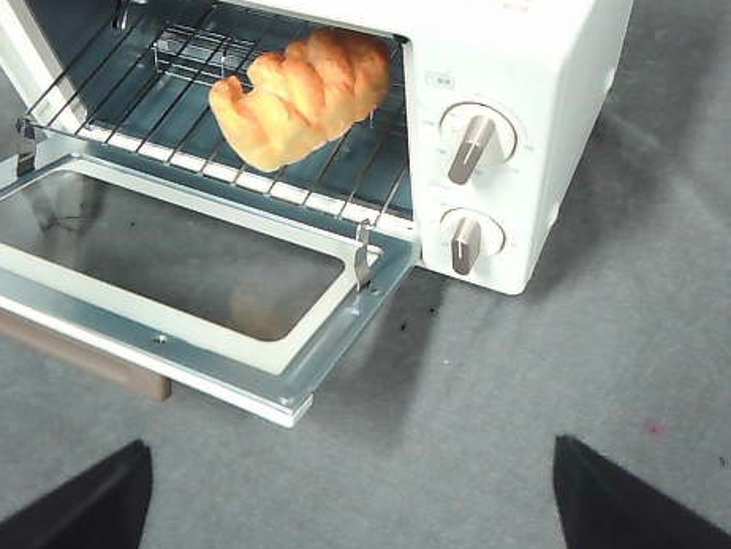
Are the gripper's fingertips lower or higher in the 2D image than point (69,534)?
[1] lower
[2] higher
2
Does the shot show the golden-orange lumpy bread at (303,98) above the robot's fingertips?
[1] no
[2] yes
2
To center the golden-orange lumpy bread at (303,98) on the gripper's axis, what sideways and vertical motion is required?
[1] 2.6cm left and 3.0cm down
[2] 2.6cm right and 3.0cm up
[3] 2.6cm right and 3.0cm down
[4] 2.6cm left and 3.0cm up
4
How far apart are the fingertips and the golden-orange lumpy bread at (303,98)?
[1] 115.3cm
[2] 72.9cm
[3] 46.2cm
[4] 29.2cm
4
